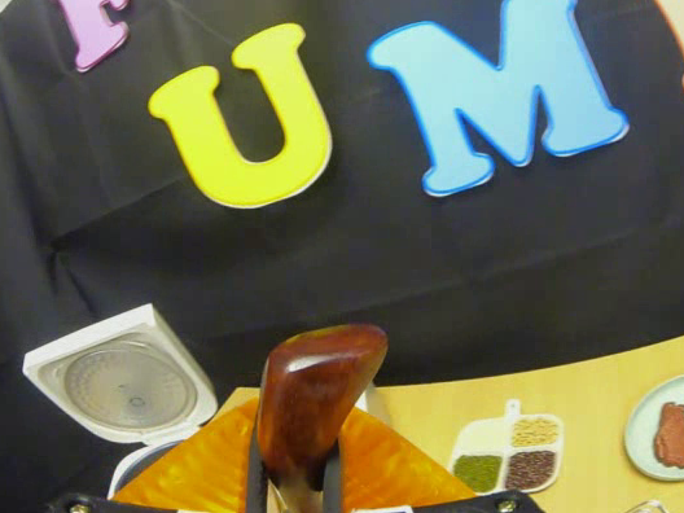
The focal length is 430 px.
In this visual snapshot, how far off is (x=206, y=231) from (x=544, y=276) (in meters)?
0.62

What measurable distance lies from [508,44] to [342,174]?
35.7 centimetres

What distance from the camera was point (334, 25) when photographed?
0.55 m

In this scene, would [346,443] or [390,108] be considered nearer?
[346,443]

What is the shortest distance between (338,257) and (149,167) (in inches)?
16.08

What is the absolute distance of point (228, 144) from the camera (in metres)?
0.67

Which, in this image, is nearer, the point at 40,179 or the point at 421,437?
the point at 421,437

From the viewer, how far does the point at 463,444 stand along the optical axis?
564mm

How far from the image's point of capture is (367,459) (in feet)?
0.34

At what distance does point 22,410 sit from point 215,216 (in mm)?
792

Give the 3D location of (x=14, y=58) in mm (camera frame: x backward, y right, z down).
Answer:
(-662, -782, -537)

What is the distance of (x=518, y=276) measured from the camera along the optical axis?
0.67 metres

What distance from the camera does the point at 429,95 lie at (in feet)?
1.88

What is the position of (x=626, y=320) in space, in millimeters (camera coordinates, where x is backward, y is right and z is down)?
(-645, 542, 147)

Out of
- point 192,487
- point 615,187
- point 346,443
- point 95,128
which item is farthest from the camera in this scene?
point 95,128

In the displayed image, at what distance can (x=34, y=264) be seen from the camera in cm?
82.8

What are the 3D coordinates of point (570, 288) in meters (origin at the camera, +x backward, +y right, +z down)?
(-0.653, 0.405, 0.070)

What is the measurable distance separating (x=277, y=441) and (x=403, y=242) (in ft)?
2.02

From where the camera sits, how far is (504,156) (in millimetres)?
592

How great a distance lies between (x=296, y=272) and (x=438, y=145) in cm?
36.0

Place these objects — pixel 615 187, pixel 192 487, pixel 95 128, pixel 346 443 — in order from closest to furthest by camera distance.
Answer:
pixel 192 487, pixel 346 443, pixel 615 187, pixel 95 128

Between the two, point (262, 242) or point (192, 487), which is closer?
point (192, 487)

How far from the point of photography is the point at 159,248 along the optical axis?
2.605 feet
